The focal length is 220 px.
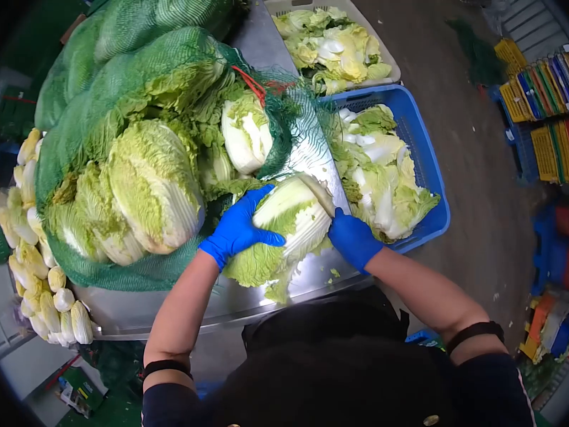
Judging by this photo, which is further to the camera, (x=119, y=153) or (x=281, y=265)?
(x=281, y=265)

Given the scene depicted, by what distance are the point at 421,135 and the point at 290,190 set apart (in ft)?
2.22

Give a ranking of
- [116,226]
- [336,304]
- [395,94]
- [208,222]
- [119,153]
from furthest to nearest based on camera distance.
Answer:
1. [395,94]
2. [208,222]
3. [336,304]
4. [116,226]
5. [119,153]

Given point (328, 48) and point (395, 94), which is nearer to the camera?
point (328, 48)

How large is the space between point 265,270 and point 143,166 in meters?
0.26

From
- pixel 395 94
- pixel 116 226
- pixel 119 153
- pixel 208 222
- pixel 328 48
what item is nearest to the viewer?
pixel 119 153

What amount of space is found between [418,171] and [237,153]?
2.545 feet

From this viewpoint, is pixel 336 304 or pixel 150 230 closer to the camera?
pixel 150 230

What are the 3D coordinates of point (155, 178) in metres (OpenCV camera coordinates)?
(-0.187, -0.050, 0.276)

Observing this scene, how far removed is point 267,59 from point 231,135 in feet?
0.86

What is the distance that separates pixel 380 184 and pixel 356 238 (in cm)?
47.9

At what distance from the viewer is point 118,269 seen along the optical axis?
0.33m

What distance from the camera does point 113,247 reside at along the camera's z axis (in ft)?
1.01

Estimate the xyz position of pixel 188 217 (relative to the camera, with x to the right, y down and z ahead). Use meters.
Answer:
(-0.151, 0.006, 0.322)

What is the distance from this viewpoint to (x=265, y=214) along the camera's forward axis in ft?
1.20

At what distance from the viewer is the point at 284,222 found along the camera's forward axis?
357 millimetres

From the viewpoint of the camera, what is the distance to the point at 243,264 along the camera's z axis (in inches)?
14.76

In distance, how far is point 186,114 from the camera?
1.134ft

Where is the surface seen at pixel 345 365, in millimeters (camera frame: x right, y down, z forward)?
(72, 187, 215)

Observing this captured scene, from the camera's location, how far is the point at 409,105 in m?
0.69

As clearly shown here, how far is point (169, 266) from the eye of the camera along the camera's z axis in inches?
16.37

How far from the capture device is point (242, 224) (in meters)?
0.34

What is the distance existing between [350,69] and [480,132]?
189.9cm
